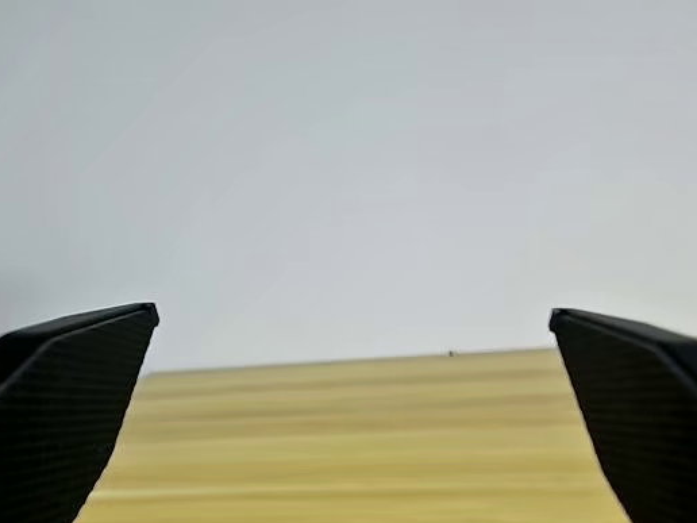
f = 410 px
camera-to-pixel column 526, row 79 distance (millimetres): 744
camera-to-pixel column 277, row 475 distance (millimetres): 454
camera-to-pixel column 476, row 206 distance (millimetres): 781
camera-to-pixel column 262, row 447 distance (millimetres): 521
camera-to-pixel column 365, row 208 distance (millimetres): 802
